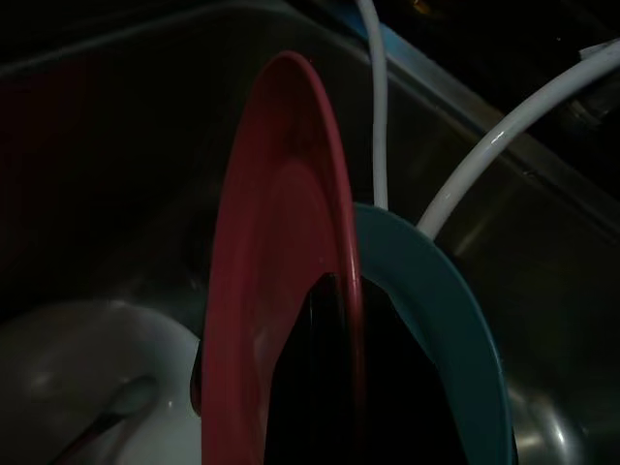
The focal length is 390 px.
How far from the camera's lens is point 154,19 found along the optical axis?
19.4 centimetres

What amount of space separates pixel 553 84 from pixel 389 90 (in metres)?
0.12

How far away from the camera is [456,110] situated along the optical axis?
0.29 meters

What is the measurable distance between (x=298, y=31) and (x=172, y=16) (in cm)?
9.9

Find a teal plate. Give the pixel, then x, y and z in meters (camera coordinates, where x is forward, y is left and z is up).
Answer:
(446, 321), at (0.158, -0.056, -0.039)

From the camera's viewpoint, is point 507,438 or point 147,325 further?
point 147,325

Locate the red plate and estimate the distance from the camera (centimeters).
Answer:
(263, 292), 19.8 centimeters

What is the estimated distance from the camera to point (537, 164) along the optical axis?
0.946 feet

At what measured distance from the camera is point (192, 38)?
0.22 metres

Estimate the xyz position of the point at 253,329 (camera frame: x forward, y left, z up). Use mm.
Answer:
(202, 29, -54)

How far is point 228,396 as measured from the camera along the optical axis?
193 mm

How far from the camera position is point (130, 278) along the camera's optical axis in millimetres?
277

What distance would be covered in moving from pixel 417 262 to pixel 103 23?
174 millimetres

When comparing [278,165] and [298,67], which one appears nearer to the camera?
[298,67]

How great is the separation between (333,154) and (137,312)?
235mm

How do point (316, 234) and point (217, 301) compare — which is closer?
point (316, 234)

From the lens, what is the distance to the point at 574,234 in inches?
11.54

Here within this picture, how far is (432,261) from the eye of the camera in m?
0.17

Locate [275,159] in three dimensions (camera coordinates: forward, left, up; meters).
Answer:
(0.176, 0.015, 0.030)
